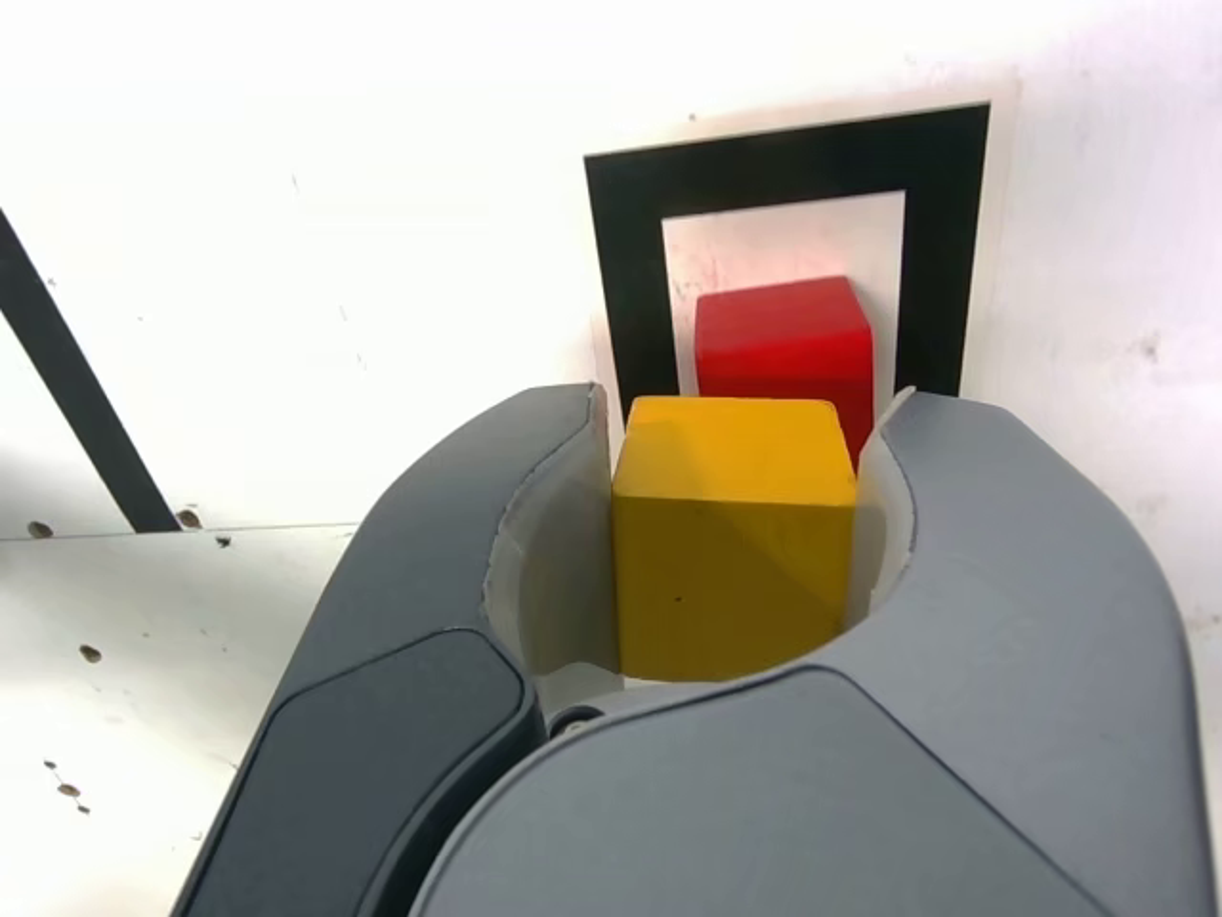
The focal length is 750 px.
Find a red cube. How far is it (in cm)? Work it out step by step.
Location: (791, 339)
Edge pixels: (698, 376), (871, 371)
Size in the image = sqrt((871 - 698)^2 + (376 - 371)^2) = 173 px
True size ≈ 3.9 cm
Distance = focal length * true size / size in the image = 750 * 3.9 / 173 = 16.9 cm
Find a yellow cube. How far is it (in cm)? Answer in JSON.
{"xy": [736, 488], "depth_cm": 12.1}
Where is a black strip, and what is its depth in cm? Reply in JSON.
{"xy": [31, 314], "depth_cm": 23.1}
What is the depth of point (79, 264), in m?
0.22
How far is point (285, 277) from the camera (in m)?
0.22
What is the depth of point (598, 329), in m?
0.21
